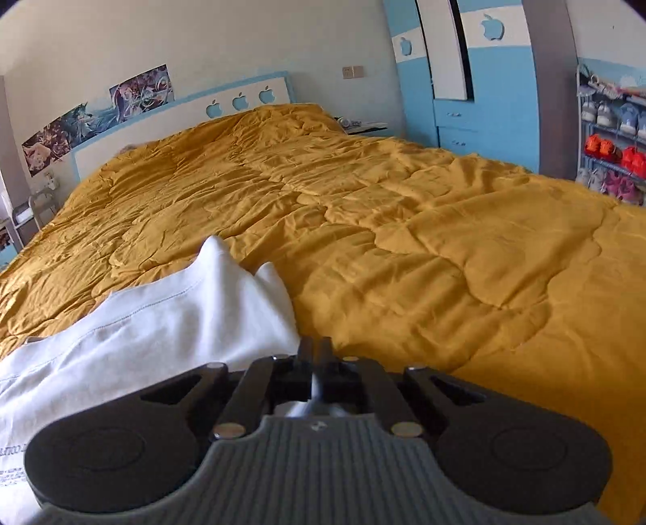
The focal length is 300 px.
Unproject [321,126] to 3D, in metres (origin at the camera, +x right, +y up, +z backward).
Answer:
(0.009, 0.689, -1.311)

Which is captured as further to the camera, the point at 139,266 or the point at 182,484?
the point at 139,266

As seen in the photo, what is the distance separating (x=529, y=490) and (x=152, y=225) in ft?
1.91

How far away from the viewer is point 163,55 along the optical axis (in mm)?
1330

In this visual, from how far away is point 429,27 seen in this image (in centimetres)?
130.7

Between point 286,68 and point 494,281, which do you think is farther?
point 286,68

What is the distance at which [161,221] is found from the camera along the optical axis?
1.586 ft

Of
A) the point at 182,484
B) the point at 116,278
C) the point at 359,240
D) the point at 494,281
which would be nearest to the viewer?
the point at 182,484

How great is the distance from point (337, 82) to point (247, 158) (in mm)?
1101

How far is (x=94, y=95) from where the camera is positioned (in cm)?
127.8

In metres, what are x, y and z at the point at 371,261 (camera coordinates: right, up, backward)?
(0.039, 0.008, -0.223)

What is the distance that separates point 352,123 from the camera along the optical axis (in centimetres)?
152.2

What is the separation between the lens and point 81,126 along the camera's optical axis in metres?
1.33

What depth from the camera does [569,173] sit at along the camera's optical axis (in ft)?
3.97

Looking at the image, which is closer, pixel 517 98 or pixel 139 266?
pixel 139 266

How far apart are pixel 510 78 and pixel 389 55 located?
39.14 inches

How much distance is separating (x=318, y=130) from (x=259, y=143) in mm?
281

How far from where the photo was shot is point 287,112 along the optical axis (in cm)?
144.0

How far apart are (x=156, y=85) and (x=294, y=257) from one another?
1.90 m

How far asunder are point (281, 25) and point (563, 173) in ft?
6.32

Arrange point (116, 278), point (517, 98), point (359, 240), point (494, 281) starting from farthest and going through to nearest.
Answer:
1. point (517, 98)
2. point (116, 278)
3. point (359, 240)
4. point (494, 281)

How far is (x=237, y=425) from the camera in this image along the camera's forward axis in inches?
2.25

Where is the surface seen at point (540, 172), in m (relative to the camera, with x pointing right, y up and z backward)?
(1.131, 0.513, -1.180)
